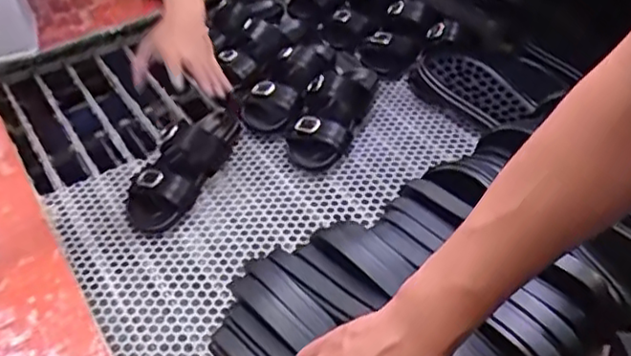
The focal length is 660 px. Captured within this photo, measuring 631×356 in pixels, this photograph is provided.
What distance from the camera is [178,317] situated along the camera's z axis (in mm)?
813

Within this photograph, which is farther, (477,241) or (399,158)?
(399,158)

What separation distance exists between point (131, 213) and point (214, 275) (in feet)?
0.53

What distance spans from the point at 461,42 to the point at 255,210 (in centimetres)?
45.7

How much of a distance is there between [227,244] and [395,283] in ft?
0.91

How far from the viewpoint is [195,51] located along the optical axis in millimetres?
928

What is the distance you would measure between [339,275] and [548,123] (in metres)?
0.31

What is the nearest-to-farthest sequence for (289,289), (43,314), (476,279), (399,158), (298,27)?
(476,279) < (289,289) < (43,314) < (399,158) < (298,27)

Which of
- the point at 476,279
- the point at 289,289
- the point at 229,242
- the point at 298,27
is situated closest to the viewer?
the point at 476,279

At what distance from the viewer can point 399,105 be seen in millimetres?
1072

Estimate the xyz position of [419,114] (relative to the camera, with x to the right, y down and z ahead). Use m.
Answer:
(0.167, -0.102, 1.057)

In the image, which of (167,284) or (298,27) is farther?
(298,27)

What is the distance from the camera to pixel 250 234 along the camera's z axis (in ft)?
2.97

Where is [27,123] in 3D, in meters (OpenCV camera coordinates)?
(-0.481, -0.090, 1.099)

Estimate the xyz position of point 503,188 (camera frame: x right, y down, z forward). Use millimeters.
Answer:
(135, 7, 473)

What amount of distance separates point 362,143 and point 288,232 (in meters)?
0.21

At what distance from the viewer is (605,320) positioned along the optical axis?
0.66 m

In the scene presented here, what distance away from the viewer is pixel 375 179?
973 mm

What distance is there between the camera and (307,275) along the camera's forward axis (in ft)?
2.29

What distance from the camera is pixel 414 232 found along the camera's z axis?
29.39 inches

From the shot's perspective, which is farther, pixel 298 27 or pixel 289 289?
pixel 298 27

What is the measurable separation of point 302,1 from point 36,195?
2.155 ft

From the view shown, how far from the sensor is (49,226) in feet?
2.95
